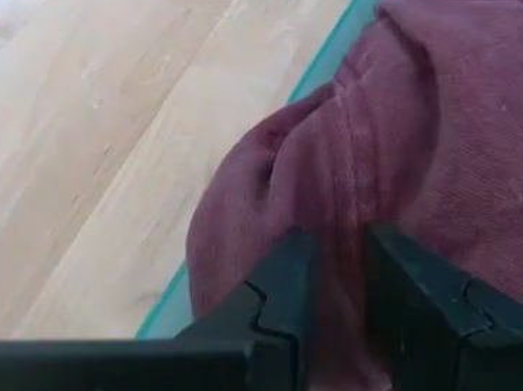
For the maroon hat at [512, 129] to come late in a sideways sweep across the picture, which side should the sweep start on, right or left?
left
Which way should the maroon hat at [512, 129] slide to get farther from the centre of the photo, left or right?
right
